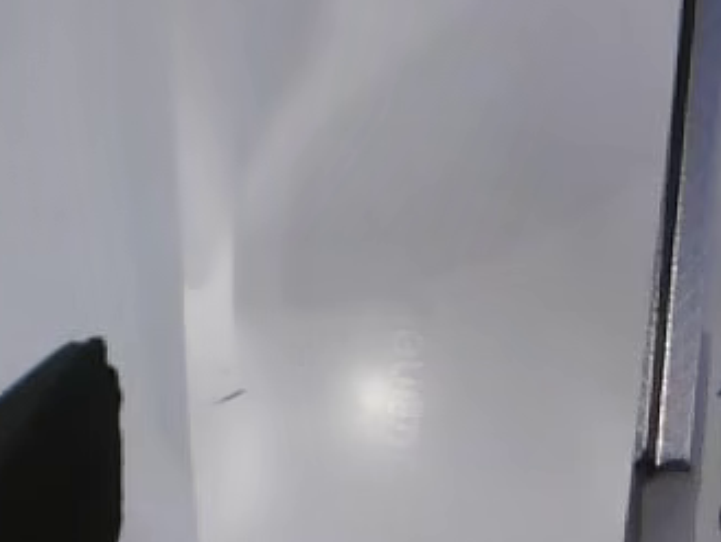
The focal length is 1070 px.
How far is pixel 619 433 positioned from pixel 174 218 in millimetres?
83

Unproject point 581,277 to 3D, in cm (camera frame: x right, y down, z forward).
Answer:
(2.9, 0.1, 14.0)

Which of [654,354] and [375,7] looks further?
[654,354]

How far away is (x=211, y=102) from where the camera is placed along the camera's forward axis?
14.1 centimetres

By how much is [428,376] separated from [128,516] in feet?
0.30

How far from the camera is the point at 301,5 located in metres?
0.13

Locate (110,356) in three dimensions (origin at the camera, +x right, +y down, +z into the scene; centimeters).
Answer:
(-4.5, 1.5, 20.1)

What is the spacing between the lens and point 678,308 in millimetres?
172

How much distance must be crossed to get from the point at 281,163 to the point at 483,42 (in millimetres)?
31

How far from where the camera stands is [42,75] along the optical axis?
0.18m

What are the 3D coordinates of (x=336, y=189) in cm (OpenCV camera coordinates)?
(-0.3, -1.1, 14.2)

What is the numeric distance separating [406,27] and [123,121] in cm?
6.5

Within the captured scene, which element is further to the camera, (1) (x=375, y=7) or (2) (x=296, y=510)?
(2) (x=296, y=510)

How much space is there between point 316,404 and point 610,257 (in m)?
0.05

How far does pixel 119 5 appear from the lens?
0.562ft

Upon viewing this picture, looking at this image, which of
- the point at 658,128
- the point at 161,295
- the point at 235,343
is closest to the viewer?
the point at 658,128

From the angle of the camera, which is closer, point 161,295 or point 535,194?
point 535,194

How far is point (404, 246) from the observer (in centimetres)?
14.3

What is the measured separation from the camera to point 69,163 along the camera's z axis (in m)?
0.18

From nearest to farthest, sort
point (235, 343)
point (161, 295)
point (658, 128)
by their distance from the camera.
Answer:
point (658, 128) → point (235, 343) → point (161, 295)

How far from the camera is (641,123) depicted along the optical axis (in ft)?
0.43

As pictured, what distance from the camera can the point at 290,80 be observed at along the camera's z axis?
0.452 feet

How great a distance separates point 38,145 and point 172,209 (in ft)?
0.08
